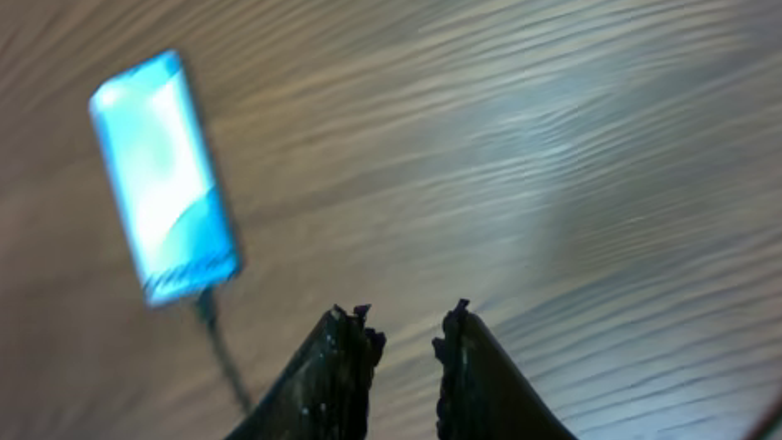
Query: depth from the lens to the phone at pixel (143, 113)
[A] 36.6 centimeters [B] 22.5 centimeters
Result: [A]
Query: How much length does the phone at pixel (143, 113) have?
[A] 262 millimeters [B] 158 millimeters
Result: [B]
